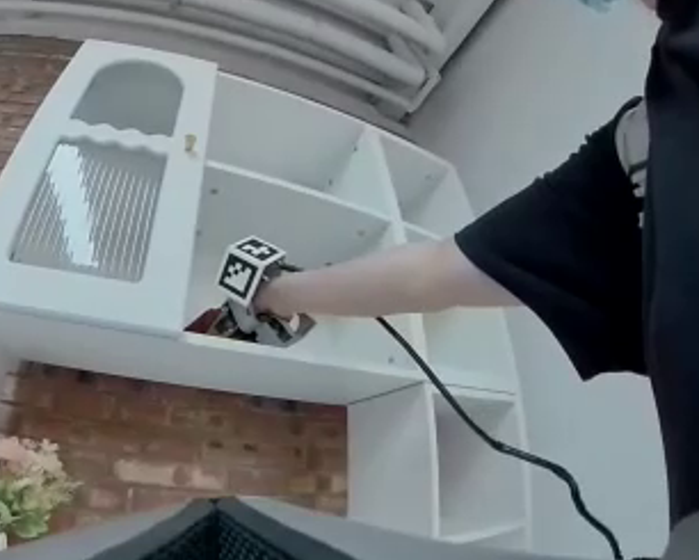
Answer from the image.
<question>The spot at [307, 298] is how far from the camera? (in meters)</question>
<answer>0.442 m or so.</answer>
<question>For the spot at [225, 131] and the spot at [51, 517], whose distance to the camera is larger?</question>
<answer>It would be the spot at [225, 131].</answer>
<question>How far away from the viewer does the spot at [346, 243] sit? (in meters)</question>
<answer>Its depth is about 0.788 m.</answer>
<question>How far into the scene is the spot at [49, 131], counting from the camera? (in meters)</question>
<answer>The depth is 0.390 m.</answer>
